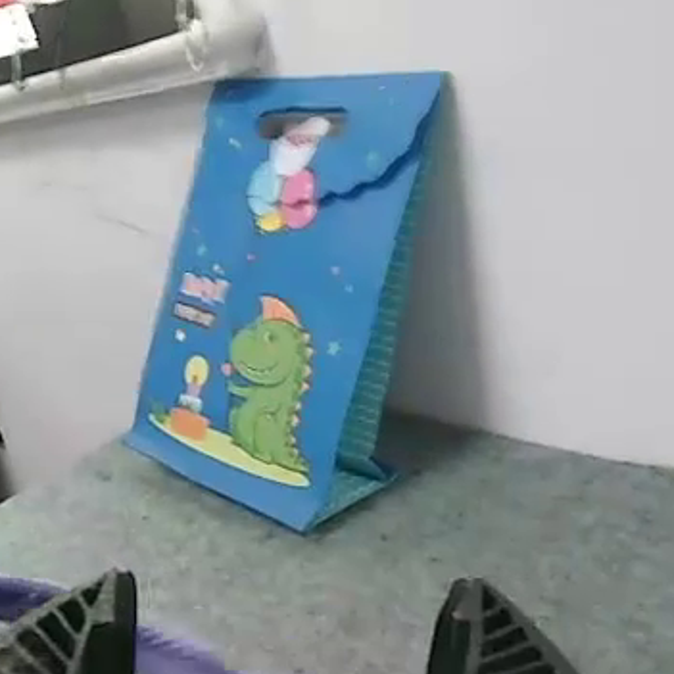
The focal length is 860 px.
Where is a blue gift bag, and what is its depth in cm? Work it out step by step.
Pixel: (300, 292)
Edges: (253, 508), (312, 77)
Apparent span = sqrt((312 - 253)**2 + (508 - 77)**2) = 435 px
Physical span ~ 26.7 cm
Distance from the camera = focal length * physical span / apparent span = 860 * 26.7 / 435 = 52.8 cm
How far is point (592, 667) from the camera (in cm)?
36.4
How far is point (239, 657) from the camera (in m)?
0.425
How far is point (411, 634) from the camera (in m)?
0.408
